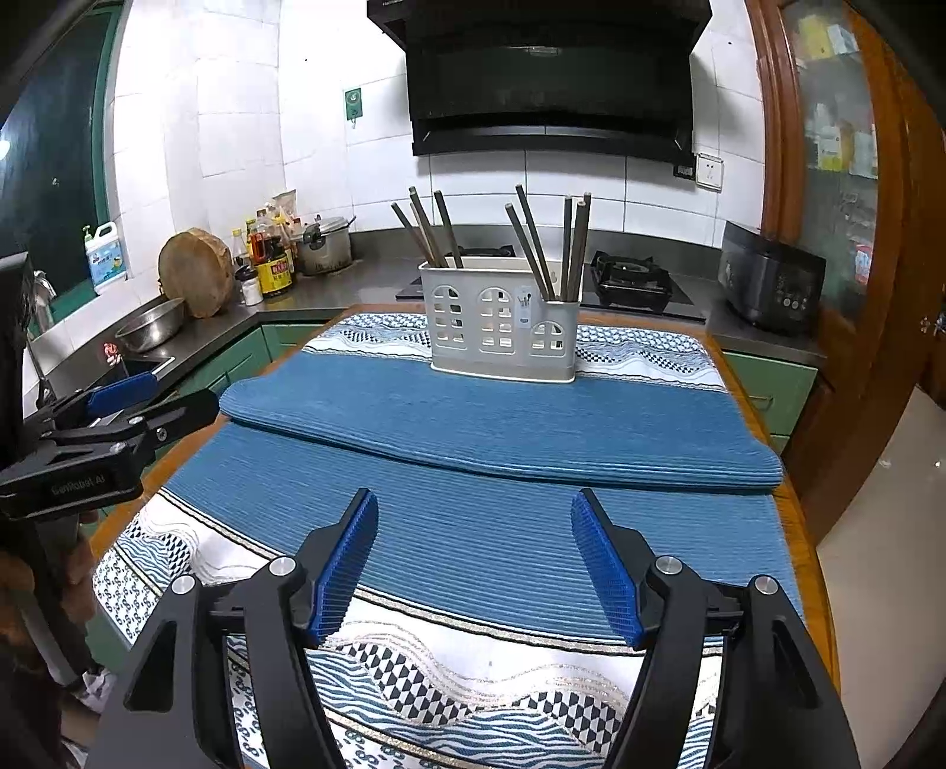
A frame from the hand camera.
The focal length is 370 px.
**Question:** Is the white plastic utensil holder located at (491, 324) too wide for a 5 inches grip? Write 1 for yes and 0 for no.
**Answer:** 1

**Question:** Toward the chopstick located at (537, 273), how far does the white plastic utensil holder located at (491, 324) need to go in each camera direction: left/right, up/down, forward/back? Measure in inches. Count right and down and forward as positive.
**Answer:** (+1.8, -1.6, -2.8)

